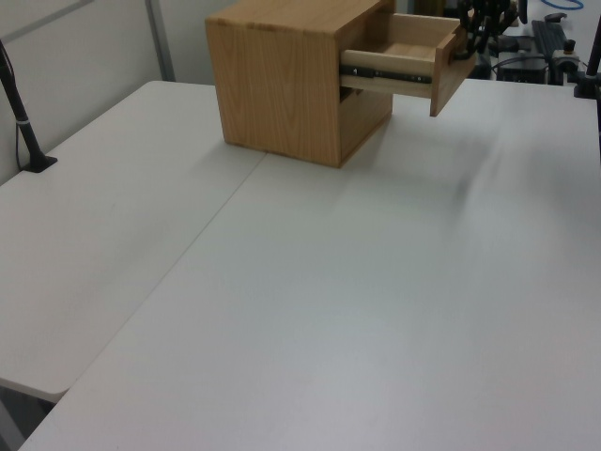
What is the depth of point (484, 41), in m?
1.245
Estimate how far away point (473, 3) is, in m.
1.208
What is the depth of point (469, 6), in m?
1.213
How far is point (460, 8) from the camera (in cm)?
121.9
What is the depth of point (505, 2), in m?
1.209
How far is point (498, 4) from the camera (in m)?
1.201
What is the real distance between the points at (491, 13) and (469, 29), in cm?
5.5
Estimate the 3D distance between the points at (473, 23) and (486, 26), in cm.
3.1
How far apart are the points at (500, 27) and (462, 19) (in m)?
0.082
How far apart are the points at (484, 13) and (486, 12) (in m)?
0.010
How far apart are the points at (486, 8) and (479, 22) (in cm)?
2.9
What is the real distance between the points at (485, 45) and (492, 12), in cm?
6.9
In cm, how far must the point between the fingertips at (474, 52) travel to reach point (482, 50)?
1.7
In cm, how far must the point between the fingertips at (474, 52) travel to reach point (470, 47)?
2.0
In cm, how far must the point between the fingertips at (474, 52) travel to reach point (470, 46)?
2.2
